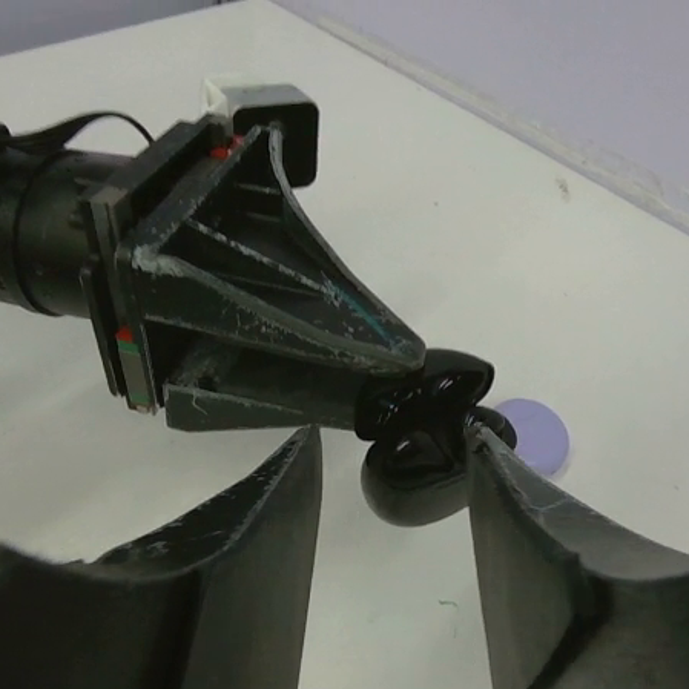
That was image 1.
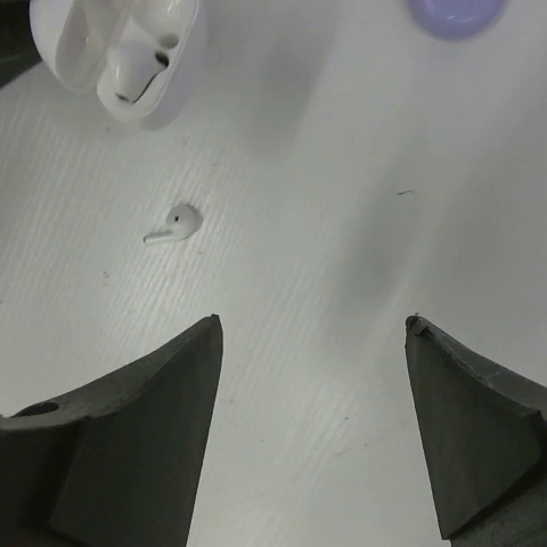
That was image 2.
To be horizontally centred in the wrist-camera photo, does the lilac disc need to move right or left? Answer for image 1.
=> Left.
